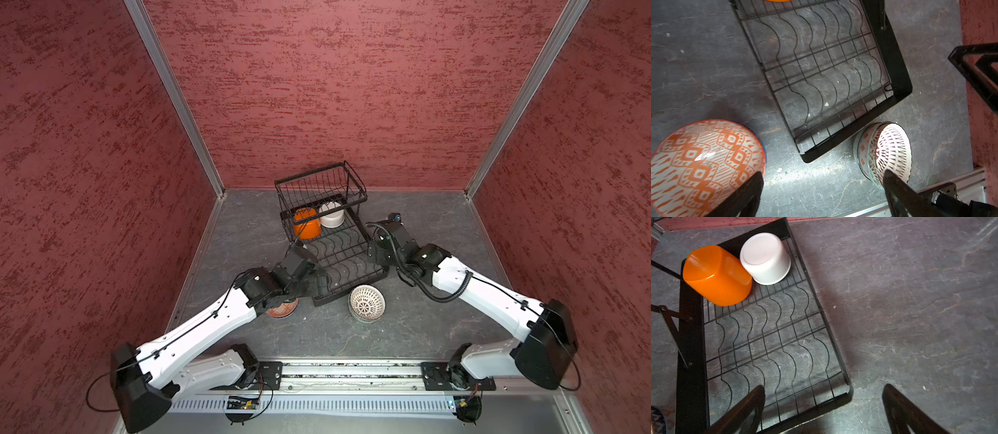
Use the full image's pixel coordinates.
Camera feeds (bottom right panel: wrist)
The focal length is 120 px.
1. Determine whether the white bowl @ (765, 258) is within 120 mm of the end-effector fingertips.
no
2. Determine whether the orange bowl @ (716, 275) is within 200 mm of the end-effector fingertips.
no
